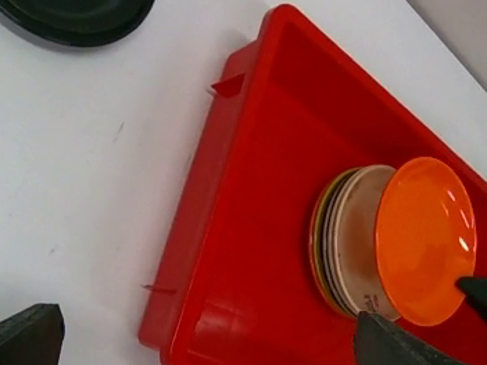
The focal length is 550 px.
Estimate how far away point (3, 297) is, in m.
0.357
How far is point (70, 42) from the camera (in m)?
0.365
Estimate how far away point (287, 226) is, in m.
0.510
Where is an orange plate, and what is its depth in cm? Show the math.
Pixel: (425, 225)
Edge pixels: (425, 157), (425, 325)
Span in the image = 325 − 157 = 168 px
True span ≈ 15.1 cm
Depth = focal length × true span ÷ span in the image = 550 × 15.1 ÷ 168 = 49.4 cm
